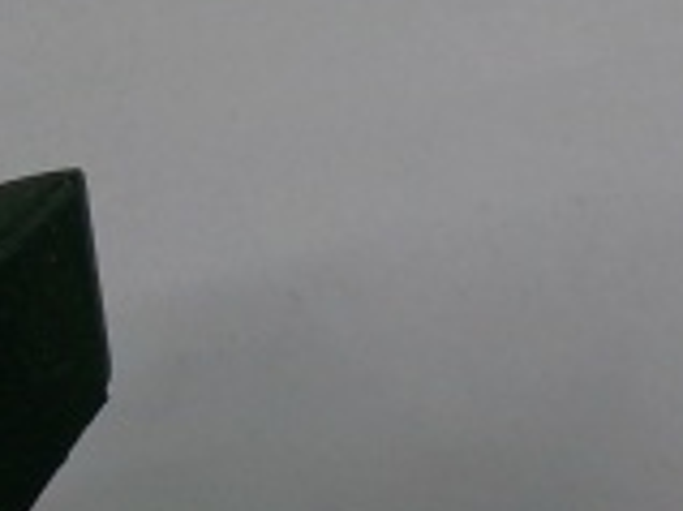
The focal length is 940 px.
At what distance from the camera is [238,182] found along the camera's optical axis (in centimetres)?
16.5

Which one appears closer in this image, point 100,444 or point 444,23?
point 100,444

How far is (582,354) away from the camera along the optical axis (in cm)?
14.6

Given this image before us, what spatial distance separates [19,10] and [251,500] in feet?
0.352

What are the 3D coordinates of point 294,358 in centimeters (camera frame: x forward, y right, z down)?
(14.7, -0.7, 1.6)

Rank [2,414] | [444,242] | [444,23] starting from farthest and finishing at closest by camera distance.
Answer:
[444,23] → [444,242] → [2,414]

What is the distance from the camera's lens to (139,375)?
0.147 m

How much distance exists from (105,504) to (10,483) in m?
0.058

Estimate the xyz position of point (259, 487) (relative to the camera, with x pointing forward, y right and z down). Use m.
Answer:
(0.137, -0.011, 0.033)

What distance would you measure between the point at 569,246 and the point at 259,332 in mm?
53

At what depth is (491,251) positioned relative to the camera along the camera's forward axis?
0.156m

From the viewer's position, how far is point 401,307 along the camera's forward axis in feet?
0.496

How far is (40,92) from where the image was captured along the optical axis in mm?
176

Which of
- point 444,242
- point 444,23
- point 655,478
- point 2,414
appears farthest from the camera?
point 444,23

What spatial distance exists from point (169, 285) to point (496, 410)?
0.055 metres

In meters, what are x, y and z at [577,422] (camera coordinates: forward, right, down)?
(0.140, 0.036, 0.025)

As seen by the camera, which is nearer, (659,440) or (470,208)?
(659,440)

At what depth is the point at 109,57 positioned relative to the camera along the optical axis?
180 mm

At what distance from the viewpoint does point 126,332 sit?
0.151 m

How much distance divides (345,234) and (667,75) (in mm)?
73

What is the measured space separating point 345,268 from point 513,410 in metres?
0.036

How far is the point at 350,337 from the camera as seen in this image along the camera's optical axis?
149 millimetres
